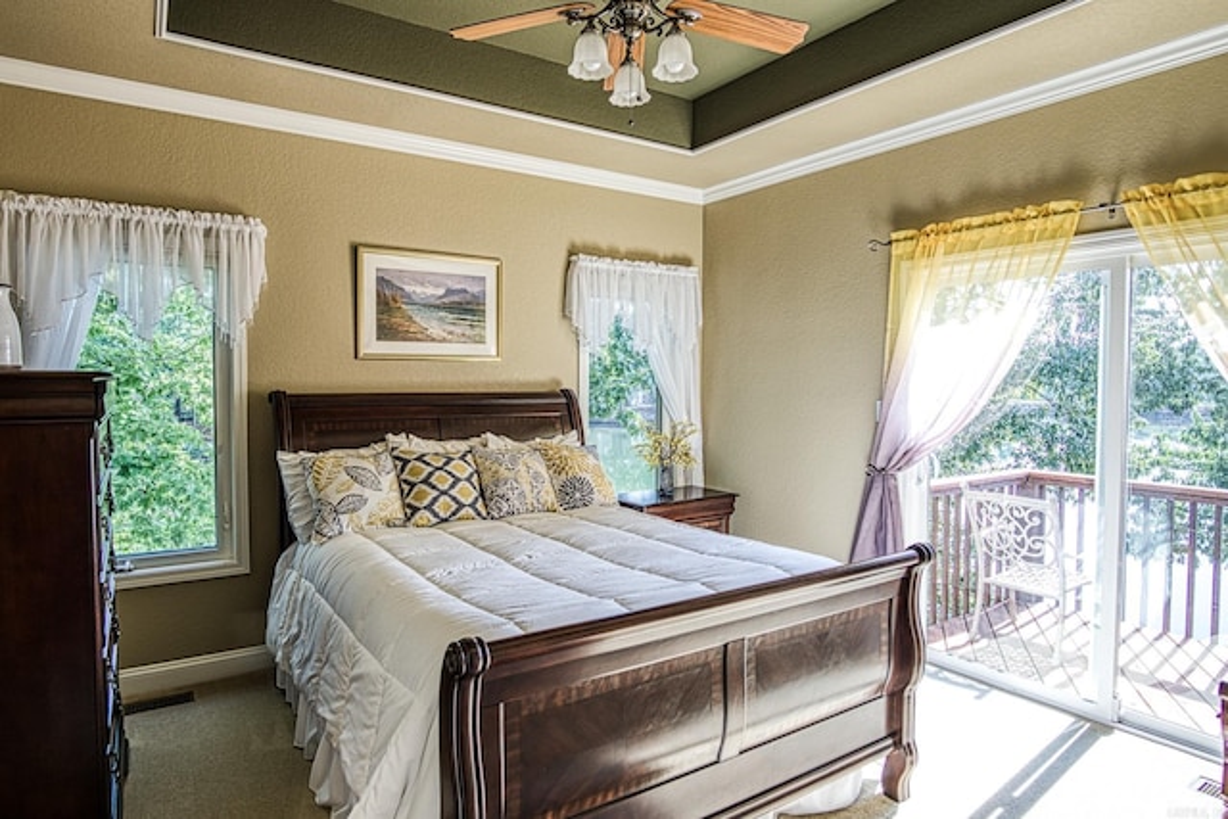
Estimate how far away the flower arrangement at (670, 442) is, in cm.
461.3
